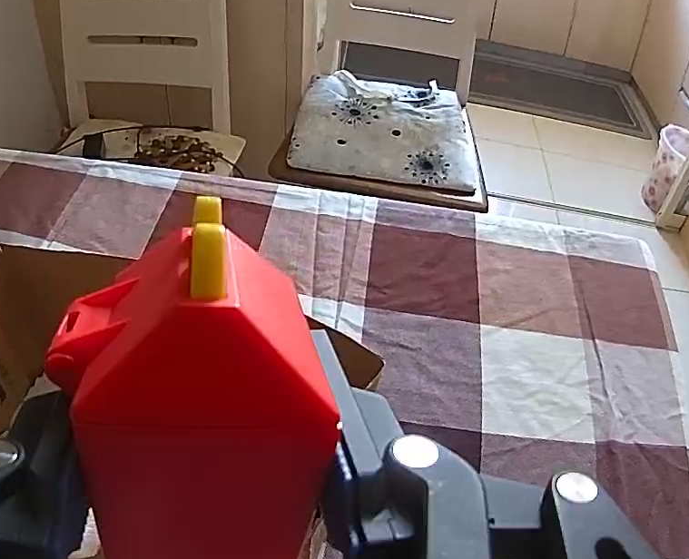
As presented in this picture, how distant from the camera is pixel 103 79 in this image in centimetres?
109.8

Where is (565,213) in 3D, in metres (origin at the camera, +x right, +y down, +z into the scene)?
(0.735, -0.189, 1.714)

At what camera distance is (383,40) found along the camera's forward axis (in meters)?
1.272

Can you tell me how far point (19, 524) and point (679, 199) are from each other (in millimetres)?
2040

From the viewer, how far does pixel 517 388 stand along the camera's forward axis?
1.487 feet

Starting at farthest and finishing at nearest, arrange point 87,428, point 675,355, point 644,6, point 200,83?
point 644,6, point 200,83, point 675,355, point 87,428

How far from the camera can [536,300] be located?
0.516m

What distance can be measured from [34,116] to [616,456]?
136.4 cm

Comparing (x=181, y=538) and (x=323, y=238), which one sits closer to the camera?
(x=181, y=538)

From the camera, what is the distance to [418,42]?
125.9 centimetres

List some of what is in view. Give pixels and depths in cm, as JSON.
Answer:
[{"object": "red house-shaped plastic box", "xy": [201, 413], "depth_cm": 8.0}]

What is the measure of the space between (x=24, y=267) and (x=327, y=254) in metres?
0.294

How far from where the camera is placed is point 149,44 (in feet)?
3.425

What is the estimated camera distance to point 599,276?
1.785 ft

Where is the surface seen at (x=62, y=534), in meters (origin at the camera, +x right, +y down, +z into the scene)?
(-0.039, 0.040, 0.069)

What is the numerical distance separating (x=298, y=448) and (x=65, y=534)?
39 mm

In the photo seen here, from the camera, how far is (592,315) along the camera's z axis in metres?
0.510

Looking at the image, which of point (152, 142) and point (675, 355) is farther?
point (152, 142)
